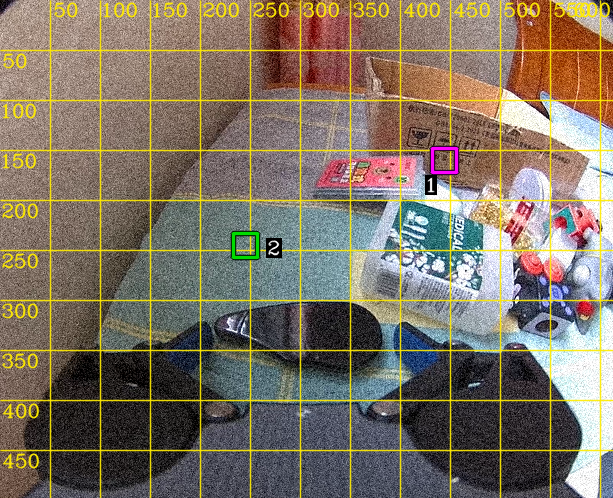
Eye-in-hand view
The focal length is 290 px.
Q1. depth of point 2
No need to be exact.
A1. 19 cm

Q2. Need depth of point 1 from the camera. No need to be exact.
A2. 22 cm

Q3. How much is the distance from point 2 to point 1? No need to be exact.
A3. 19 cm

